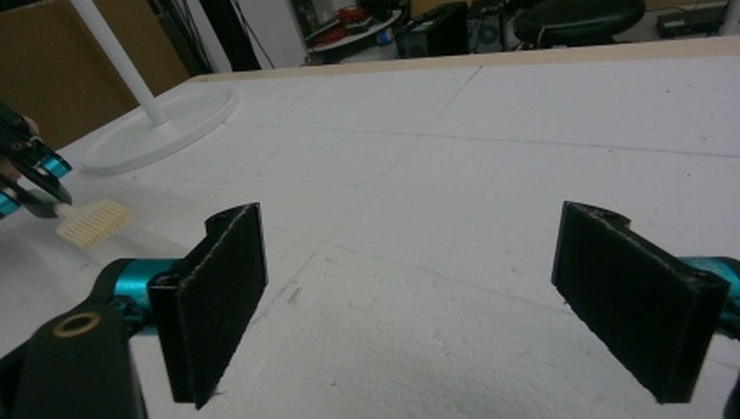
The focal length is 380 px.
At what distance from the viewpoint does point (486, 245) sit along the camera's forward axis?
192 mm

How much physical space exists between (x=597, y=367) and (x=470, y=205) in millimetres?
106

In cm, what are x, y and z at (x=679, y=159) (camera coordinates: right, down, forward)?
(16.4, -2.6, 19.9)

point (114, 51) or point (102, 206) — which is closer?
point (102, 206)

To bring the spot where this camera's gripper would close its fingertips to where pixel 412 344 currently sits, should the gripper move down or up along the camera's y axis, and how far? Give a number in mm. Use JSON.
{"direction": "down", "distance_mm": 51}

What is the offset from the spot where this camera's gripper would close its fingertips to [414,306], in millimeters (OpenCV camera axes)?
(12, 39, 64)

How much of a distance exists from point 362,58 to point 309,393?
9.337 ft

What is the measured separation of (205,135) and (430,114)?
0.276m

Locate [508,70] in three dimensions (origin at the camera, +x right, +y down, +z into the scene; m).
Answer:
(0.127, -0.126, 0.344)

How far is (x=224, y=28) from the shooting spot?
138.4cm

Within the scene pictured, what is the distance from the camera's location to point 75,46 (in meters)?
1.615

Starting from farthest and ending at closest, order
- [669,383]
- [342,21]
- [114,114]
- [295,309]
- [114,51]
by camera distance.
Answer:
[342,21]
[114,114]
[114,51]
[295,309]
[669,383]

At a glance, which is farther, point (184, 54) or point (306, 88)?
point (184, 54)

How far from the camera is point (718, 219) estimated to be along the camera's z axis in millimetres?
165

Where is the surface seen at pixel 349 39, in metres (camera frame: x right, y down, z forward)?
(-0.148, -1.273, 2.842)

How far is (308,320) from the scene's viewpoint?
187 millimetres

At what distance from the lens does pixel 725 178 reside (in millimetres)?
181

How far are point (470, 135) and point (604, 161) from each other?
0.299 ft

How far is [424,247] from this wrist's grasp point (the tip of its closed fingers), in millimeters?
94

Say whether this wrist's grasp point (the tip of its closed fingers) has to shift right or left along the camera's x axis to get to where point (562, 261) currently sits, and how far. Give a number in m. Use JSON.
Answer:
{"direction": "right", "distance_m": 0.040}

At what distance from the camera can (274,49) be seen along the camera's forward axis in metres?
2.439

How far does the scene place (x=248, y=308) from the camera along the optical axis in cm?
9.0

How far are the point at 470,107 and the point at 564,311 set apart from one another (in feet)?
0.660

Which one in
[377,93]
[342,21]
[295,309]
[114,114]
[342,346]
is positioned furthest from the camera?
[342,21]

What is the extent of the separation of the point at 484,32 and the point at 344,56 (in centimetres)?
149.4

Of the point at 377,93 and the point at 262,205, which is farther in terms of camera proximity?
the point at 377,93

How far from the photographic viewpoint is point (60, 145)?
162.1cm
